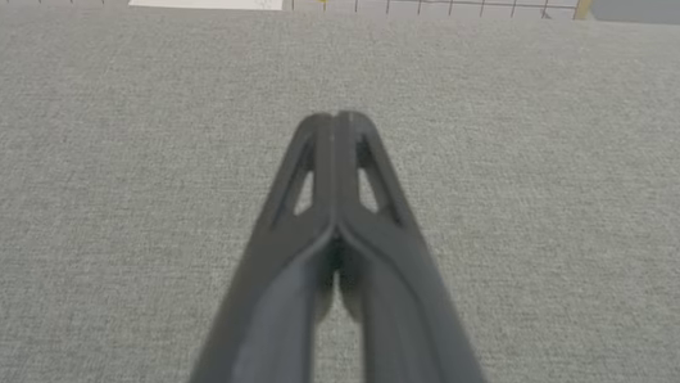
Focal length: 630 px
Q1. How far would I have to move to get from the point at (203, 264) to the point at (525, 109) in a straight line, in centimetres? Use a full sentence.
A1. Measured point to point, the point at (203, 264) and the point at (525, 109) are 19.2 centimetres apart.

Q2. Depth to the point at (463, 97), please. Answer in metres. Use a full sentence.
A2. Looking through the camera, the point at (463, 97) is about 0.349 metres away.

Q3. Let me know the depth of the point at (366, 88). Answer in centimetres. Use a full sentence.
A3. The camera sees the point at (366, 88) at a depth of 34.9 centimetres.

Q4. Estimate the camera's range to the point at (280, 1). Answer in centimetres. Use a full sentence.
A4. The range from the camera to the point at (280, 1) is 88.4 centimetres.

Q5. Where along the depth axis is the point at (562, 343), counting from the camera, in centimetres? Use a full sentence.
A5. Looking through the camera, the point at (562, 343) is about 23.7 centimetres away.

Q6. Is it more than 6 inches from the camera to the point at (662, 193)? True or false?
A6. True

